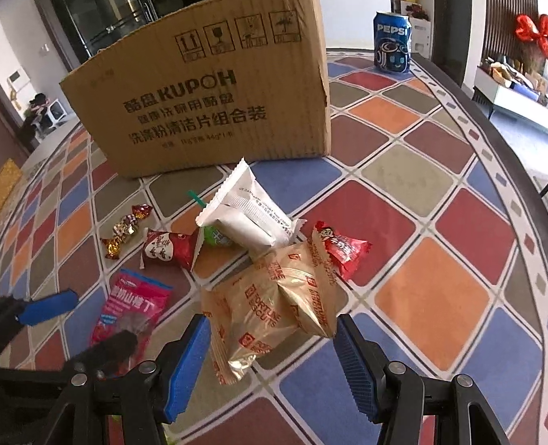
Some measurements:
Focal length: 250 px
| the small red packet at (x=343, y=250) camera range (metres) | 0.142 |
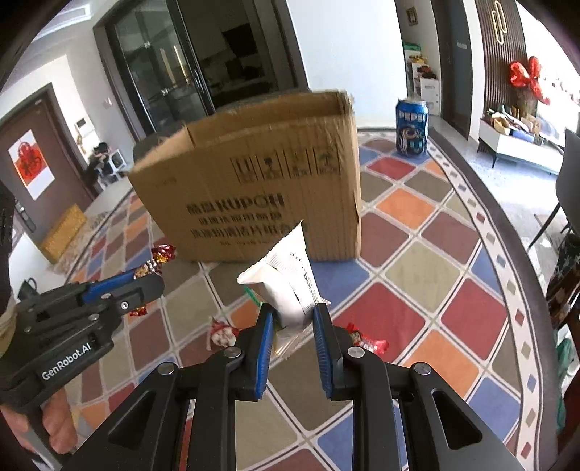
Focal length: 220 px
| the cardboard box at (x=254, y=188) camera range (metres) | 0.176 |
